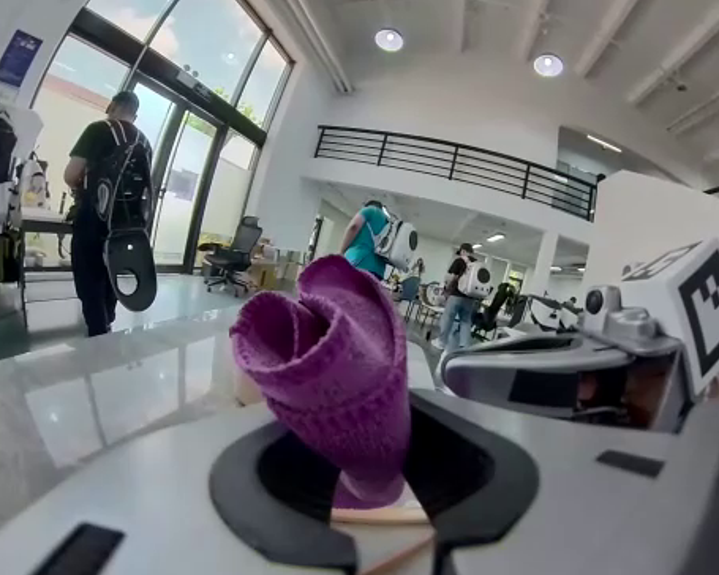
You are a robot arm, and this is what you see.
Quick one: depth of the point at (340, 98), in centimetres? -> 474 cm
Could you tell me how far apart the point at (541, 251) and the point at (387, 62) really are, in centimetres? -> 551 cm
What's the range from the camera to the point at (248, 116), in centimetres? -> 339 cm
dist the point at (492, 223) to the point at (188, 318), in centimetres? -> 570 cm
what depth is the point at (387, 62) at
(in centimetres) -> 427 cm
Depth reading at the point at (492, 223), in centimetres? -> 484 cm
is the point at (188, 318) more distant from the lens than the point at (373, 89) -> no
Depth to the point at (541, 251), please. (in centimetres) -> 386 cm
